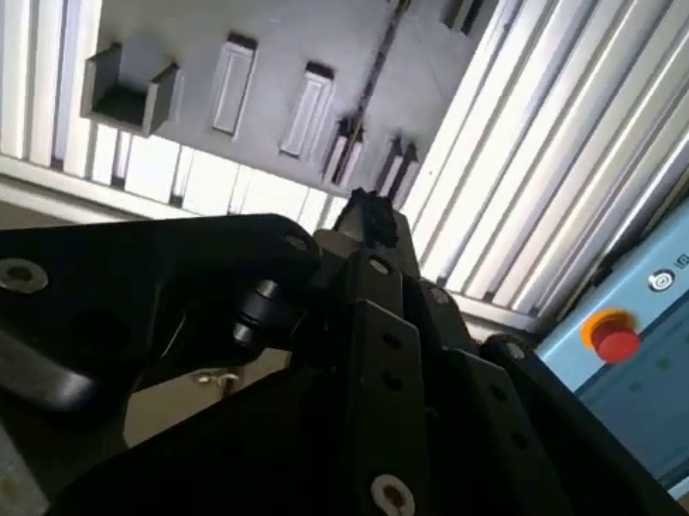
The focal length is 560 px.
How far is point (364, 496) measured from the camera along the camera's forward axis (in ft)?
0.201

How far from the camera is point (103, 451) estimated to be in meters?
0.068

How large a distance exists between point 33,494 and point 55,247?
34 millimetres

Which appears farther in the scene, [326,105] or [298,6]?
[326,105]

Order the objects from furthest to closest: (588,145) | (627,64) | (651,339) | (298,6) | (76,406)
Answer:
(651,339)
(588,145)
(627,64)
(298,6)
(76,406)

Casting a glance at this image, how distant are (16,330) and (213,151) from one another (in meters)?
0.302

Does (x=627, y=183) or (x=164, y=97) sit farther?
(x=627, y=183)

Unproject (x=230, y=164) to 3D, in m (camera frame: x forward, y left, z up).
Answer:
(0.365, 0.074, 0.061)

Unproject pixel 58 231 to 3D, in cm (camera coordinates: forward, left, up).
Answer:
(8.2, 4.2, 0.4)

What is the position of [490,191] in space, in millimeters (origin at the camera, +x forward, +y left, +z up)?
(375, -99, 45)

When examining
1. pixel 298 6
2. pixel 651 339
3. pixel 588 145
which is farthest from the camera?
pixel 651 339

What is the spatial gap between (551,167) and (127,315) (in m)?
0.340

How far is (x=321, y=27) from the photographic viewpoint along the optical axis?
31.2 cm

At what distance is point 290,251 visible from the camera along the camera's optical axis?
0.346ft

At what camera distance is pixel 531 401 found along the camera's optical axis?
10.5cm

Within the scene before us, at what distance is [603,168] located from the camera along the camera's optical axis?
1.193 feet

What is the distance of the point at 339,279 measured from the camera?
114 mm

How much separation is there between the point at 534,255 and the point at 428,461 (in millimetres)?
352

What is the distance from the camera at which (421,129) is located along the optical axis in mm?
343

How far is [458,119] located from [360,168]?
0.068 m

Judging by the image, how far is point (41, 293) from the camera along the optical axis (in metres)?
0.071
